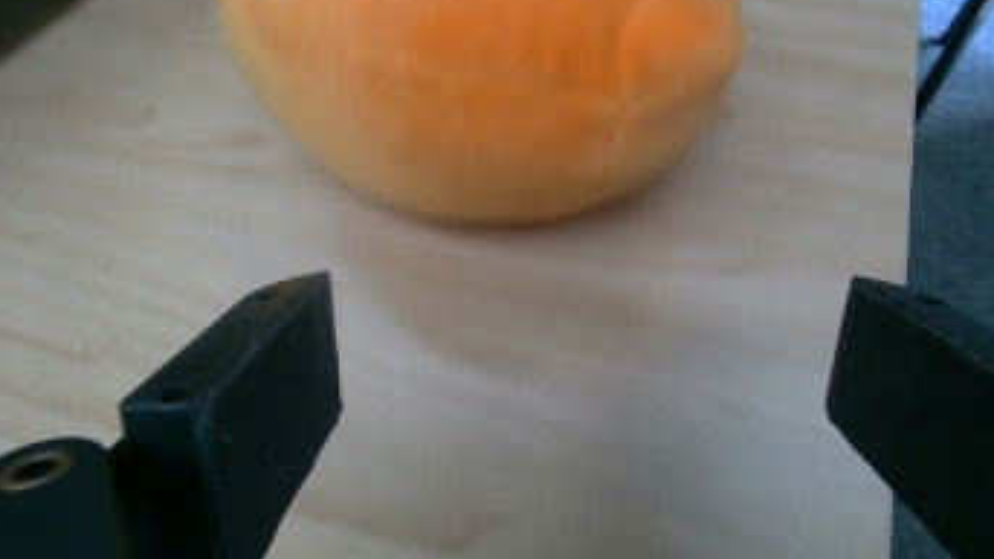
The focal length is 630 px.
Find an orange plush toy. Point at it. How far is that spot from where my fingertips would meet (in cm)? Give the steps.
Where the fingertips would meet: at (570, 317), depth ≈ 11.2 cm
Orange plush toy: at (494, 70), depth ≈ 15.0 cm
Ahead = object depth - fingertip depth = 15.0 - 11.2 = 3.8 cm
Right of the fingertips ≈ -1.5 cm
Down from the fingertips ≈ -5.6 cm
Straight-line distance = √(ahead² + right² + down²) = √(3.8² + (-1.5)² + (-5.6)²) = 6.9 cm
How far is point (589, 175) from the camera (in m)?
0.174
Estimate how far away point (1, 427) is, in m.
0.180
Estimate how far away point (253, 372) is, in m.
0.069
